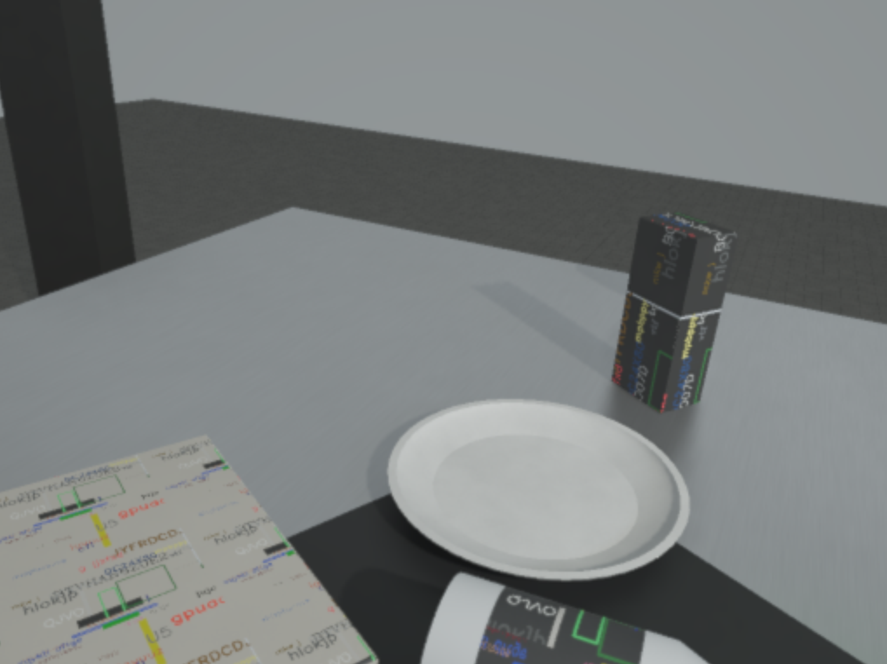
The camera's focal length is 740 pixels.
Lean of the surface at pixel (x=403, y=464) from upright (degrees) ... 56
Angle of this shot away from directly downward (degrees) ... 66
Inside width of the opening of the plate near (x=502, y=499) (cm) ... 12.6
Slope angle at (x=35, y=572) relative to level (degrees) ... 0
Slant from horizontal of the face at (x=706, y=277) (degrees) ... 90
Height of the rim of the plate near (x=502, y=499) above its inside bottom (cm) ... 0.9
